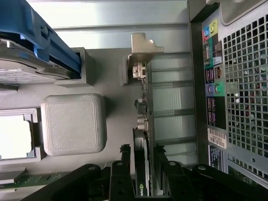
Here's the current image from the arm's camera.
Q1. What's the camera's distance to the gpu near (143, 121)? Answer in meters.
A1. 0.149 m

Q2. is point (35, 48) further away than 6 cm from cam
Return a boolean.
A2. true

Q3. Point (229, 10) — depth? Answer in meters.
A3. 0.163 m

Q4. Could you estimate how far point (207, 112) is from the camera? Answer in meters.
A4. 0.212 m

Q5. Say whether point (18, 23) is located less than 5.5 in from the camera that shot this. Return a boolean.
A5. true

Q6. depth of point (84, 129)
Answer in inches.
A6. 3.1 in

